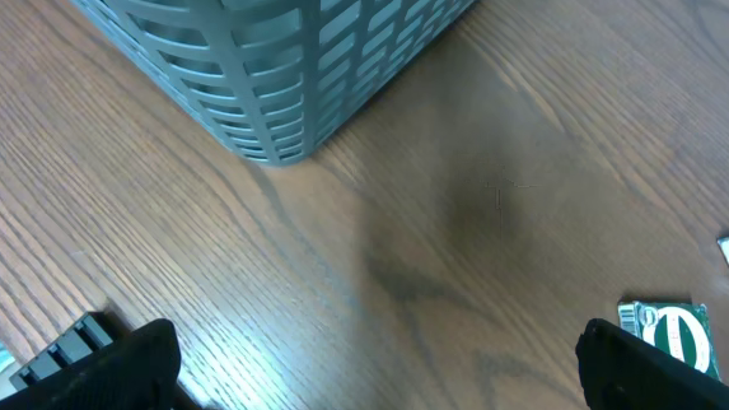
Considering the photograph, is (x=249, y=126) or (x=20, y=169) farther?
(x=20, y=169)

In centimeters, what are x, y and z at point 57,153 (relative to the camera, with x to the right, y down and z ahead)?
(-25.0, -4.2, 34.1)

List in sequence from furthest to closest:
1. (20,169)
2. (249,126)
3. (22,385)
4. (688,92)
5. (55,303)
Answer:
(688,92)
(20,169)
(55,303)
(22,385)
(249,126)

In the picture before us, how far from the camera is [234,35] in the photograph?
151 millimetres

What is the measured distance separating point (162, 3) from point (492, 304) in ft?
0.99

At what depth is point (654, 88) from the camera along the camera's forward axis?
41.0 cm

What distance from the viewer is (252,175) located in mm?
350

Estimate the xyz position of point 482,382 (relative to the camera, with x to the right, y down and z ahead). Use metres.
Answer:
(0.093, 0.139, 0.321)

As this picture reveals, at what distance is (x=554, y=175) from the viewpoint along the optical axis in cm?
37.4

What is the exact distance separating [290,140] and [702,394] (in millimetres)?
254

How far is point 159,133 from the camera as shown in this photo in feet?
1.15

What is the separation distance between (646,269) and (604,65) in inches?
8.15

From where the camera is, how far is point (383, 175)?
1.180 feet

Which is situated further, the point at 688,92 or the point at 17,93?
the point at 688,92

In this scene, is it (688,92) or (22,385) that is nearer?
(22,385)

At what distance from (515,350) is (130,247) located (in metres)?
0.32

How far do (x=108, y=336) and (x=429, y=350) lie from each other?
0.23 meters

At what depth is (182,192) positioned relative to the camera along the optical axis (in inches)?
13.42

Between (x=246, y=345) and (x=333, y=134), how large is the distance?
0.19 meters

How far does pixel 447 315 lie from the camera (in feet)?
1.09

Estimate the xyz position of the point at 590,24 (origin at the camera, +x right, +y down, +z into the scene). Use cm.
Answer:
(23.9, -19.0, 42.4)

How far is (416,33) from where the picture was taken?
0.30 metres

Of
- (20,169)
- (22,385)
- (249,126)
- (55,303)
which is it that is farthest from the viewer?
(20,169)
